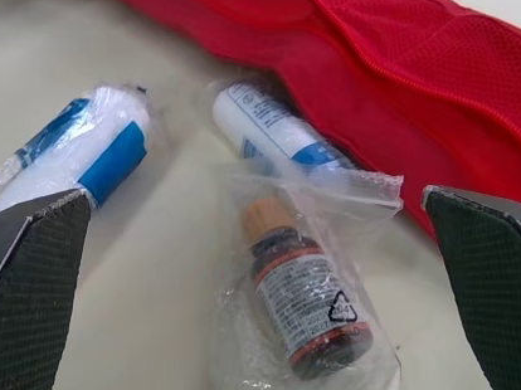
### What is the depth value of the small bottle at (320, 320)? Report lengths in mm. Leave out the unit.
156

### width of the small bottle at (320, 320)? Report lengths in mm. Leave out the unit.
27

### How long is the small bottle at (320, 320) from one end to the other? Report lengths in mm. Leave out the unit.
68

